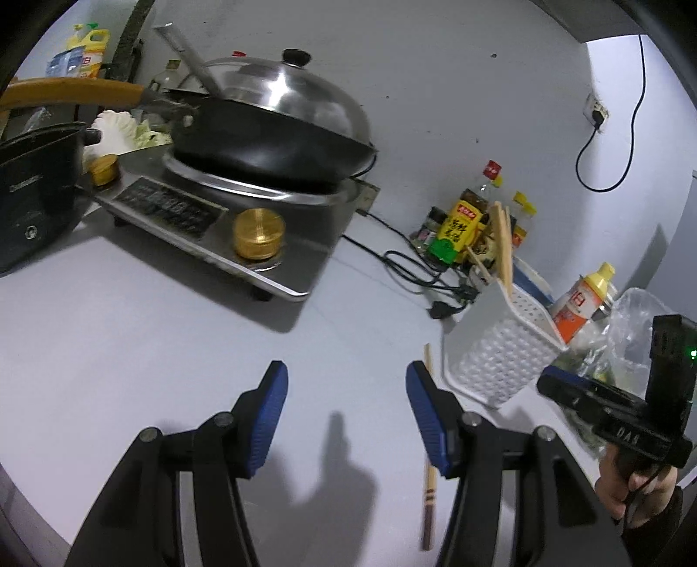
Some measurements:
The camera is 181 millimeters above the work surface.
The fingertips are 83 millimeters off the work surface.
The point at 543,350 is 102 millimeters above the work surface.
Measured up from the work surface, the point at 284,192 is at 92 millimeters.
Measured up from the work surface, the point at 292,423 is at 0 millimeters.
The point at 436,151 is 221 millimeters above the work surface.
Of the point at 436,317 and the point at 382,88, the point at 382,88 is higher.
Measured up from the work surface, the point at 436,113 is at 305 millimeters.
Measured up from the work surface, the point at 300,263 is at 71 millimeters.
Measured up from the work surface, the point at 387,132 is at 207 millimeters.
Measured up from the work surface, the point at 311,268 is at 71 millimeters.
